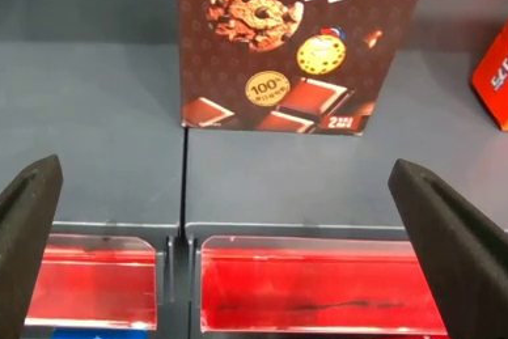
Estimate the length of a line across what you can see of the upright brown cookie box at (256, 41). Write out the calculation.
True size: about 9.3 cm
Opposite edges: (180, 41), (399, 41)
Size in the image = 399 - 180 = 219 px
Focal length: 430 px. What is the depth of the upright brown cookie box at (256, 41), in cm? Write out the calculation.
Depth = focal length * true size / size in the image = 430 * 9.3 / 219 = 18.3 cm
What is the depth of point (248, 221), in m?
0.189
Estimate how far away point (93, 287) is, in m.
0.185
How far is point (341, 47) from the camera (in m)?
0.183
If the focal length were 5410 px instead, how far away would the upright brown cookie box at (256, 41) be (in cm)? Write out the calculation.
Depth = focal length * true size / size in the image = 5410 * 9.3 / 219 = 229.7 cm
